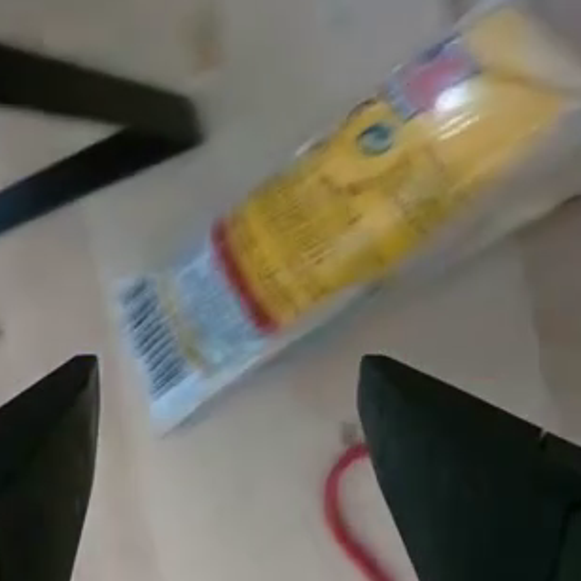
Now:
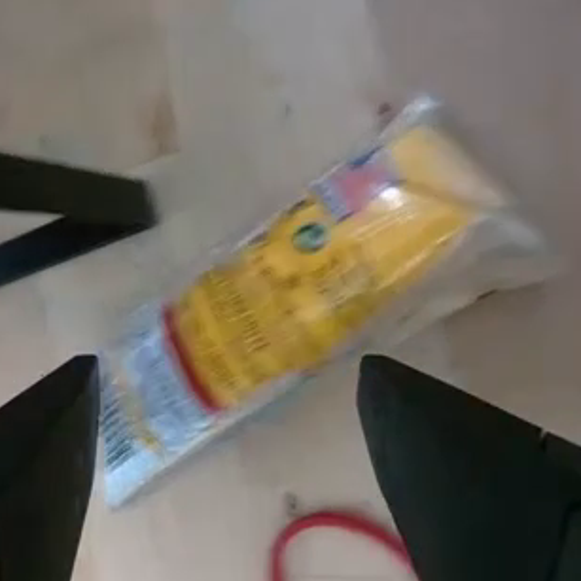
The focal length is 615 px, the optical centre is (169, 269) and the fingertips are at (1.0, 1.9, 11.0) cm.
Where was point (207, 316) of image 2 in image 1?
[261, 231]
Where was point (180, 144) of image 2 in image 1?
[227, 55]
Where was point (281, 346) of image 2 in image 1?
[342, 258]
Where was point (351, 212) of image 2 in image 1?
[420, 110]
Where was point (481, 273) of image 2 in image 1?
[574, 167]
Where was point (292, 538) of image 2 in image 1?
[348, 467]
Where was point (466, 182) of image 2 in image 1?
[555, 67]
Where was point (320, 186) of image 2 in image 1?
[386, 83]
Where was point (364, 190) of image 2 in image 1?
[436, 83]
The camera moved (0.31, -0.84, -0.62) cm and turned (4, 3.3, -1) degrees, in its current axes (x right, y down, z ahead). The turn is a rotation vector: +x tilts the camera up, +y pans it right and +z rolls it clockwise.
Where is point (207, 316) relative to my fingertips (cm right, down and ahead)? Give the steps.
In image 1: (261, 231)
Lens distortion: small
Without the rotation = (261, 231) rotated by (-4, -3.3, 1) degrees = (225, 275)
Disparity in y = 275 - 316 = -41 px
Pixels from centre = 275 - 269 = 6 px
Depth = (focal length * move down - pixels from centre * move ahead) / disparity = (615 * (-0.84) - 6 * (-0.62)) / (-41) = (-516.6 - (-3.72)) / (-41) = -512.88 / (-41) = 12.5 cm
Right of the camera = (x - centre x) * depth / focal length = (207 - 169) * 12.5 / 615 = 0.8 cm
Down from the camera = (y - centre y) * depth / focal length = (316 - 269) * 12.5 / 615 = 1.0 cm
Offset = (right, down, depth) - fingertips = (0.8, 1.0, 12.5) - (1.0, 1.9, 11.0) = (-0.2, -0.9, 1.5) cm
Between the fingers? no
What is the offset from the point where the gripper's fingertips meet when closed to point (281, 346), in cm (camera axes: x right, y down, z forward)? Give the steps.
In image 1: (342, 258)
Lens distortion: small
Without the rotation = (342, 258) rotated by (-4, -3.3, 1) degrees = (304, 304)
Disparity in y = 304 - 346 = -42 px
Pixels from centre = 304 - 269 = 35 px
Depth = (focal length * move down - pixels from centre * move ahead) / disparity = (615 * (-0.84) - 35 * (-0.62)) / (-42) = (-516.6 - (-21.7)) / (-42) = -494.9 / (-42) = 11.8 cm
Right of the camera = (x - centre x) * depth / focal length = (281 - 169) * 11.8 / 615 = 2.1 cm
Down from the camera = (y - centre y) * depth / focal length = (346 - 269) * 11.8 / 615 = 1.5 cm
Offset = (right, down, depth) - fingertips = (2.1, 1.5, 11.8) - (1.0, 1.9, 11.0) = (1.1, -0.4, 0.8) cm
Between the fingers? maybe
